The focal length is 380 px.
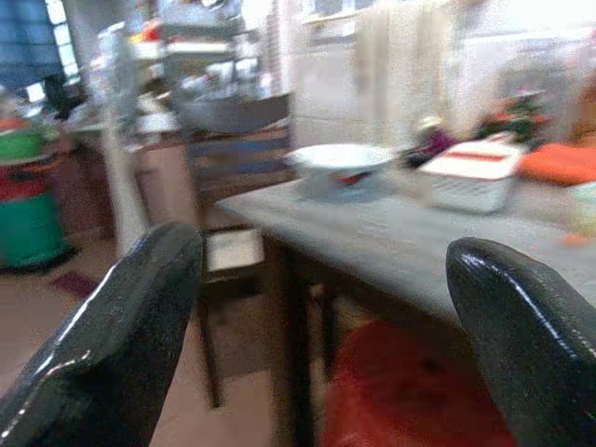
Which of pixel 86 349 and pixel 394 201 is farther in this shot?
pixel 394 201

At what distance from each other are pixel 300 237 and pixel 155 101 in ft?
3.094

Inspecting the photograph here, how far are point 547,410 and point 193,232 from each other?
80 mm

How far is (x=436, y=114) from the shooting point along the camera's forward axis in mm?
970

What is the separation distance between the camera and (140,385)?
2.55 inches

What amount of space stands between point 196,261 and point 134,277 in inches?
0.97

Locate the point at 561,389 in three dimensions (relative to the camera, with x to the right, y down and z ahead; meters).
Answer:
(0.042, 0.027, 0.060)

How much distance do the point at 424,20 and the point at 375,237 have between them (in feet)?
2.447

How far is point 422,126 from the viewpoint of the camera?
999mm

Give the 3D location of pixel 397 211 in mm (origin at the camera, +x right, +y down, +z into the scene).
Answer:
(124, -14, 492)

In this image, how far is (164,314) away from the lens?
72 mm

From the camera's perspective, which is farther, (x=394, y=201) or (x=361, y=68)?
(x=361, y=68)

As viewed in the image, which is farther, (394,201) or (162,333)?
(394,201)

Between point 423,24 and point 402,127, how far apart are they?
0.250 metres

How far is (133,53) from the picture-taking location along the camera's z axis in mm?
1051

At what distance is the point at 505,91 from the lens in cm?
79.7

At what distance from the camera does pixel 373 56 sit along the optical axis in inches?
40.52

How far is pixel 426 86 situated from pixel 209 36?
697 mm

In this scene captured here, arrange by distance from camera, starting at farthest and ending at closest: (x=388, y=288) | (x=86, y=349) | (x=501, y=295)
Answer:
(x=388, y=288), (x=501, y=295), (x=86, y=349)

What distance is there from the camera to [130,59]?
1049mm

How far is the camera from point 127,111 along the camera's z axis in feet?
3.777

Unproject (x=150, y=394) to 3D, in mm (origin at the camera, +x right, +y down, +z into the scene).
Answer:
(-28, 31, 69)

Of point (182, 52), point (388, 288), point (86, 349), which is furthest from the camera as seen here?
point (182, 52)
